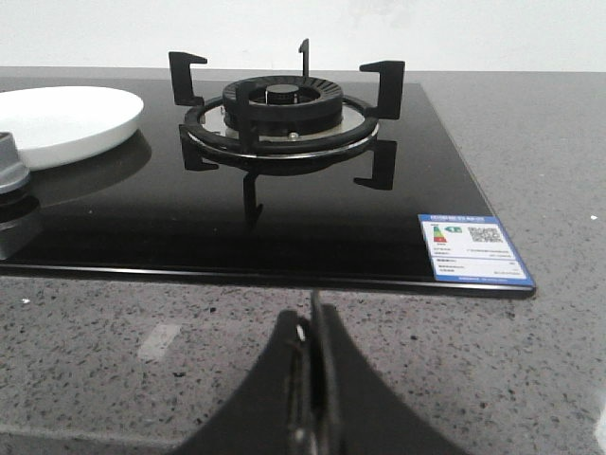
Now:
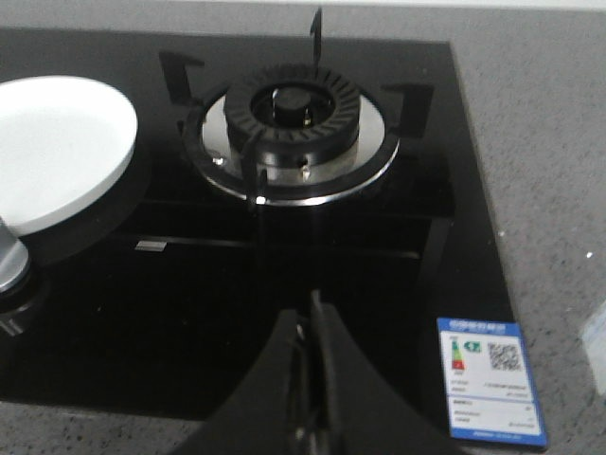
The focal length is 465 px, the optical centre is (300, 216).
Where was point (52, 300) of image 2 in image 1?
[47, 208]
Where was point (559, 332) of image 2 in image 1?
[537, 229]
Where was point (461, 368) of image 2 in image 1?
[443, 241]
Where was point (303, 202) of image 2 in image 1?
[292, 156]
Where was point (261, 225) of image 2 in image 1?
[252, 169]
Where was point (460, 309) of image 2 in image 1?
[440, 210]
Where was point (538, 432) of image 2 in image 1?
[524, 277]
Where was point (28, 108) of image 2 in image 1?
[47, 103]
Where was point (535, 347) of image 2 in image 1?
[516, 238]
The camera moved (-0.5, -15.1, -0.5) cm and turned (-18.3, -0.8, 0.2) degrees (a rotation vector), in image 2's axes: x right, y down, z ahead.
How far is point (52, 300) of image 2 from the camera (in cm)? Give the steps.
Match in image 1: (47, 208)
Lens distortion: small
With the camera's turn undone = (47, 208) rotated by (18.3, 0.8, -0.2) degrees = (41, 55)
Disparity in y = 55 − 300 = -245 px
Pixels from centre = 55 − 216 = -161 px
Depth = (focal length × move down − pixels from centre × move ahead) / disparity = (465 × (-15.1) − (-161) × (-0.5)) / (-245) = (-7021.5 − 80.5) / (-245) = -7102 / (-245) = 29.0 cm
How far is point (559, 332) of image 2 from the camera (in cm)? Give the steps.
Match in image 1: (537, 229)
Lens distortion: small
With the camera's turn undone = (537, 229) rotated by (18.3, 0.8, -0.2) degrees = (556, 75)
Disparity in y = 75 − 332 = -257 px
Pixels from centre = 75 − 216 = -141 px
Depth = (focal length × move down − pixels from centre × move ahead) / disparity = (465 × (-15.1) − (-141) × (-0.5)) / (-257) = (-7021.5 − 70.5) / (-257) = -7092 / (-257) = 27.6 cm
